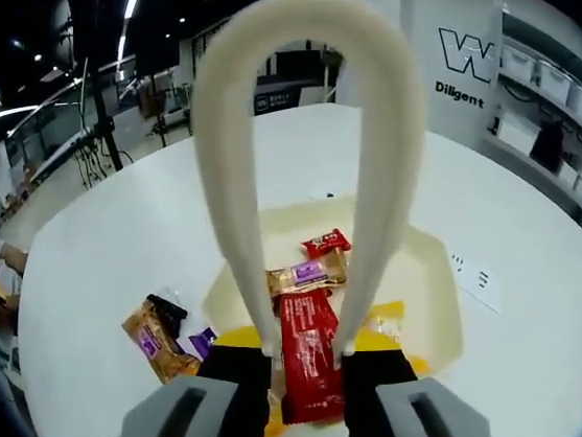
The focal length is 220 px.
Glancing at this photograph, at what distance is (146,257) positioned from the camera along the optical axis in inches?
8.77

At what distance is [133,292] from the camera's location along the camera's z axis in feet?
0.60

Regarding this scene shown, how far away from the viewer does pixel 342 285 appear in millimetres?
174

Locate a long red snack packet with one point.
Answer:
(306, 332)

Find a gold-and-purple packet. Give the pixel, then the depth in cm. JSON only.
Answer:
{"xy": [307, 275], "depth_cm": 17.5}

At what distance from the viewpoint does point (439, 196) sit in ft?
1.00

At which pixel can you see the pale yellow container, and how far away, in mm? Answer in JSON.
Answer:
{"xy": [432, 280], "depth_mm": 171}

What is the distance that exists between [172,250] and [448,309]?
0.29 m

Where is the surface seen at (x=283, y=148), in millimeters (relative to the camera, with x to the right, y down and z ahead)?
(-16, -145, 443)

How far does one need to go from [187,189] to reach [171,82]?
449.2cm

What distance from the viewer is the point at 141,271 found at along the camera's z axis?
0.679 feet

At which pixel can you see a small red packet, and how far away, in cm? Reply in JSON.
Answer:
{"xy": [325, 243], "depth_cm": 20.7}

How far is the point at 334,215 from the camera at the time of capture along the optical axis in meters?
0.24

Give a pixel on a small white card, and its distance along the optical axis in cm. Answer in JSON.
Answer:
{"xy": [475, 277], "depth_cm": 18.0}

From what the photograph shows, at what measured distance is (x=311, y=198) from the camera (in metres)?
0.30

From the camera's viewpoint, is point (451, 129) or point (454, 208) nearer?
point (454, 208)

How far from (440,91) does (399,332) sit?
96.56 inches

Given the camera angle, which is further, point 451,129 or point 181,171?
point 451,129

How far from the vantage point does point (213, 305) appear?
0.15 m

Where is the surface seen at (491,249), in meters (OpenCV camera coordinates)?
(0.278, 0.040, 0.209)

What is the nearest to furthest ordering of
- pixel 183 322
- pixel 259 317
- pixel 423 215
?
pixel 259 317, pixel 183 322, pixel 423 215

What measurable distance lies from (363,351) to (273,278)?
112 mm
